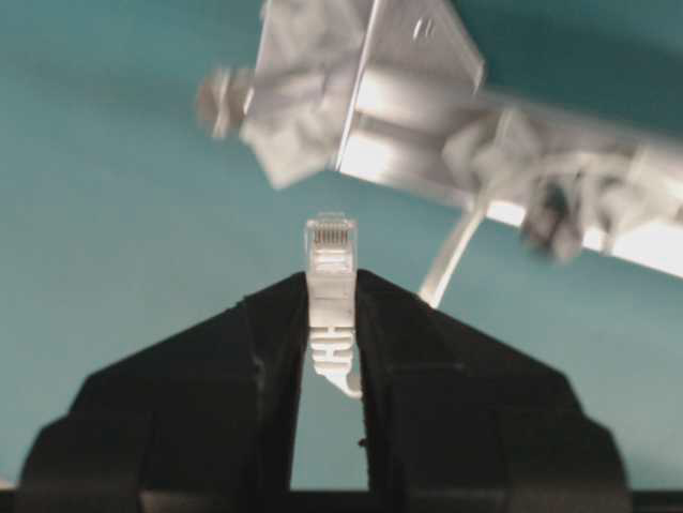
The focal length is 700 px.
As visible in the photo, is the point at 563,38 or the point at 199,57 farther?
the point at 199,57

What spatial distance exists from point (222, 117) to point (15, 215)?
0.159 meters

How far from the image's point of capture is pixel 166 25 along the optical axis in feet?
0.749

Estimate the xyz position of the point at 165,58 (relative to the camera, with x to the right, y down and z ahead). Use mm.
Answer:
(-59, -66, 232)

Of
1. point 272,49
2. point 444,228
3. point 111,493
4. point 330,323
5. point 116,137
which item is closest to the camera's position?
point 111,493

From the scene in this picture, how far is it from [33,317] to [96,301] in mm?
34

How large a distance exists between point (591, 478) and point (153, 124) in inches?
8.09

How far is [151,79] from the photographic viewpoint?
9.30 inches

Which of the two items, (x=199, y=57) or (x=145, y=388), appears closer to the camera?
(x=145, y=388)

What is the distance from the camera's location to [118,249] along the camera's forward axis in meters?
0.262

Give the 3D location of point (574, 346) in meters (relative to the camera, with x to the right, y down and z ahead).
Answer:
(0.073, 0.028, 0.217)

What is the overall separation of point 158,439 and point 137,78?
190 millimetres

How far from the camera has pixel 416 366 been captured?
9.1cm

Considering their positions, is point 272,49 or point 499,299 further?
point 499,299

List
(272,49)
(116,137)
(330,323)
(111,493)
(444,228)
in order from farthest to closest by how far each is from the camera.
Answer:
(116,137) → (444,228) → (272,49) → (330,323) → (111,493)

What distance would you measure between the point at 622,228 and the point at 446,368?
9.7cm

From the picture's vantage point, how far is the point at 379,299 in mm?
124

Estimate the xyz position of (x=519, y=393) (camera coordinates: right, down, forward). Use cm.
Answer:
(2.1, 1.6, 8.3)

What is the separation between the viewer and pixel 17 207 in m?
0.271

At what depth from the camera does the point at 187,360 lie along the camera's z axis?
91 mm

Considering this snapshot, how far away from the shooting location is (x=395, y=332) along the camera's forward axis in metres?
0.104

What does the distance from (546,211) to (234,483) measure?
12.7cm

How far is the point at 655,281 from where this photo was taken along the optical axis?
8.01 inches
